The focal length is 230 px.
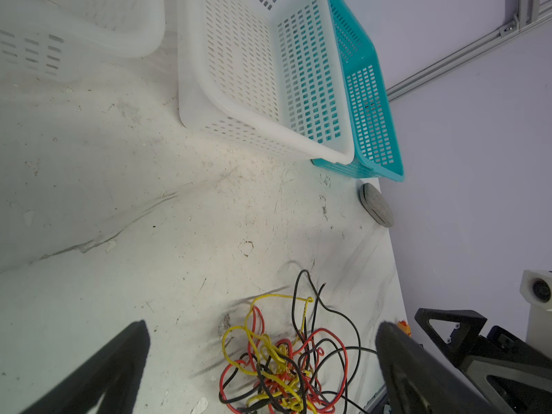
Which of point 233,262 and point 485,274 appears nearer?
point 233,262

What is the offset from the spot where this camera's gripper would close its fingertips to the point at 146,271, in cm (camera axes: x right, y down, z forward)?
(-11.4, 0.6, 11.4)

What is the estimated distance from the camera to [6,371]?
139 millimetres

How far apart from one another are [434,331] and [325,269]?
0.17 meters

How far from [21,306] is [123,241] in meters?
0.07

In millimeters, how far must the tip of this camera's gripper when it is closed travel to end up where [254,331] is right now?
206

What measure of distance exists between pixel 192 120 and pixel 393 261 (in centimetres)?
65.2

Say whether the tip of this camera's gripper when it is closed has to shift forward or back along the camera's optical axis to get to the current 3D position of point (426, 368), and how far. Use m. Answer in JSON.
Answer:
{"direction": "back", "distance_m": 0.019}

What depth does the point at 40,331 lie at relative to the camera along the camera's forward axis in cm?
15.3

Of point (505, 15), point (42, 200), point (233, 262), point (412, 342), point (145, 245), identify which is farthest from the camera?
point (505, 15)

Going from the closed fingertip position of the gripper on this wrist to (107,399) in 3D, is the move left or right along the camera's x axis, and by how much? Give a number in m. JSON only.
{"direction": "left", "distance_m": 0.046}

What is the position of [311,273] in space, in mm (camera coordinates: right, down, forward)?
(57, 102, 388)

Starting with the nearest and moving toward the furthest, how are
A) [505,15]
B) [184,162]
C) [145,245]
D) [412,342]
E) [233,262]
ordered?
[412,342]
[145,245]
[184,162]
[233,262]
[505,15]

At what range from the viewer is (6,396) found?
137 mm

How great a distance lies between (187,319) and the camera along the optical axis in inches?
8.93

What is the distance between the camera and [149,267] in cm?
21.2

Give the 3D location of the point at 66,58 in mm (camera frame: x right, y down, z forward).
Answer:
(-139, -92, 147)

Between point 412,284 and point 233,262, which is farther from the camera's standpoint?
point 412,284

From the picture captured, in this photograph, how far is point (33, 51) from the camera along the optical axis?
0.458 ft

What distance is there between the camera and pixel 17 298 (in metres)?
0.15

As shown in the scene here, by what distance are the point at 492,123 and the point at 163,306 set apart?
0.84 meters

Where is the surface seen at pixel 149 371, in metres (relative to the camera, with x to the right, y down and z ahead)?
(-0.108, 0.131, 0.195)

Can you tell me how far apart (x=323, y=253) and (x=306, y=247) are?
5.0 cm

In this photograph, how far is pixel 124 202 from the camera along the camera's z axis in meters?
0.21

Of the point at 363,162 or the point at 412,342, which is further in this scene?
the point at 363,162

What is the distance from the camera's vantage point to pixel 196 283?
0.24 meters

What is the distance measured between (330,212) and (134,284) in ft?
1.20
